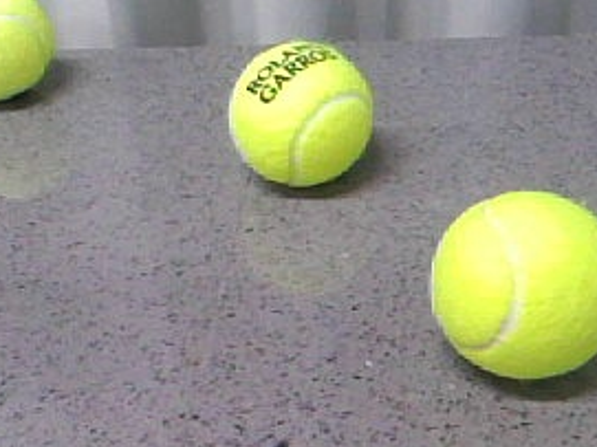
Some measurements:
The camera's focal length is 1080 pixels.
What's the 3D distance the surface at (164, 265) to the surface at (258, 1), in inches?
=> 10.1 inches
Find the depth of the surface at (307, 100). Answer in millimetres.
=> 483 millimetres
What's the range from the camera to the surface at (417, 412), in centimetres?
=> 38.3 centimetres
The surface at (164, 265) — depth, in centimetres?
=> 47.0 centimetres
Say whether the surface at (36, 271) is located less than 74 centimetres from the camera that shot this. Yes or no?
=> Yes
